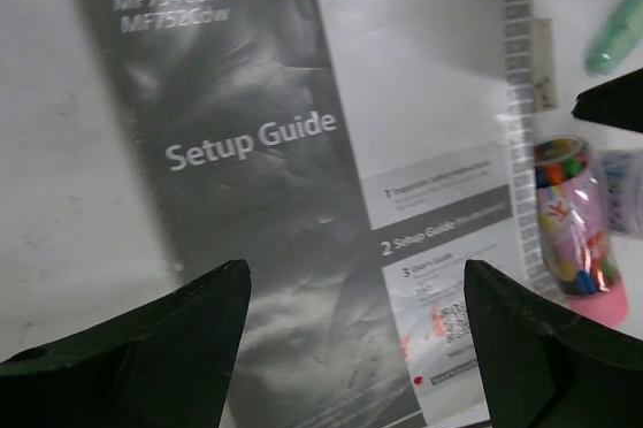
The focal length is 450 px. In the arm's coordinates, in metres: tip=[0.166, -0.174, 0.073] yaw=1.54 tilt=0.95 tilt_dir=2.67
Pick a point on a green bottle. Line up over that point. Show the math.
Green bottle: pixel (637, 13)
Going straight down, the gripper lands at: (291, 251)
Gap right in the picture ≈ 0.249 m
Gap up in the picture ≈ 0.148 m
Picture right, in the arm's axes = (cos(yaw), sin(yaw)) = (cos(1.54), sin(1.54)) = (0.031, 1.000)
Picture up, in the arm's axes = (-sin(yaw), cos(yaw)) = (-1.000, 0.031)
Move = gap right × picture right + gap up × picture up = 0.249 × (0.031, 1.000) + 0.148 × (-1.000, 0.031) = (-0.140, 0.254) m
Target = tip + move = (0.166, -0.174) + (-0.140, 0.254) = (0.026, 0.080) m
Length of the move = √((-0.140)² + 0.254²) = 0.290 m
Lined up already (within 0.02 m)? 0.290 ≥ 0.02, so no
